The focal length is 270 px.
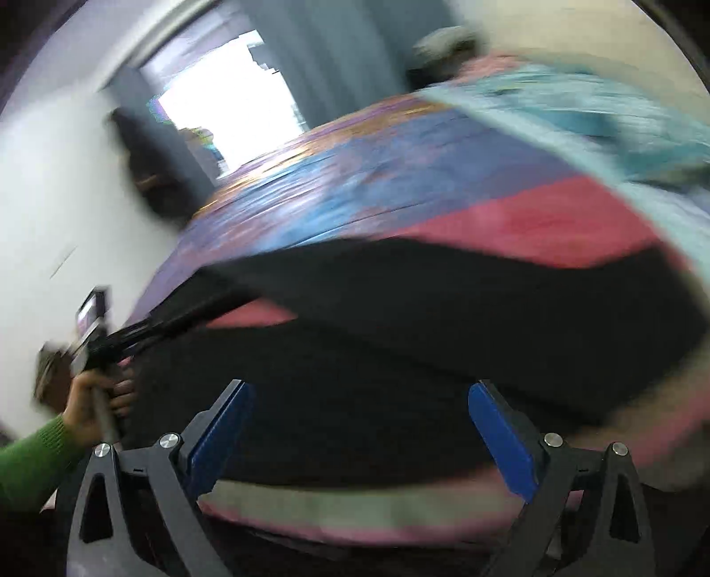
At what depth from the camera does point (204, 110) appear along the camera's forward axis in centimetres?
227.2

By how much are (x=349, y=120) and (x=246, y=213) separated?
83.5cm

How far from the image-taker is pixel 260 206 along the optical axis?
69.3 cm

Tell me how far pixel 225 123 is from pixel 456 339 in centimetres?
363.3

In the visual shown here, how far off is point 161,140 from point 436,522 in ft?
9.556

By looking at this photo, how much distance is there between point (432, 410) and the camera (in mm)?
191

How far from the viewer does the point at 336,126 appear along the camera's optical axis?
113.4 cm

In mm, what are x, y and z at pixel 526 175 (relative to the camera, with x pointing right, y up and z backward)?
(268, 204, -334)

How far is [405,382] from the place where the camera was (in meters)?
0.215

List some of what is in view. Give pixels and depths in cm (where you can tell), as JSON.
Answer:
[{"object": "pants", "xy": [443, 310], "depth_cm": 23.8}, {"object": "teal blanket", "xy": [621, 119]}]

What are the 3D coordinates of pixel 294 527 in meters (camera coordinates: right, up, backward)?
(-0.053, -0.187, -0.165)

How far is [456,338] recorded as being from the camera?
0.216m

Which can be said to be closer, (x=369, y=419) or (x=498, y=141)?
(x=369, y=419)

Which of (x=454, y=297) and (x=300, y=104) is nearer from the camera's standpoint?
(x=454, y=297)

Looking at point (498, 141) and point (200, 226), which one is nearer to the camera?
point (498, 141)

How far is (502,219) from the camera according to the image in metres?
0.297

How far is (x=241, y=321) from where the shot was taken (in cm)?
36.3

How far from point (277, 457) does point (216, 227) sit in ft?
2.578
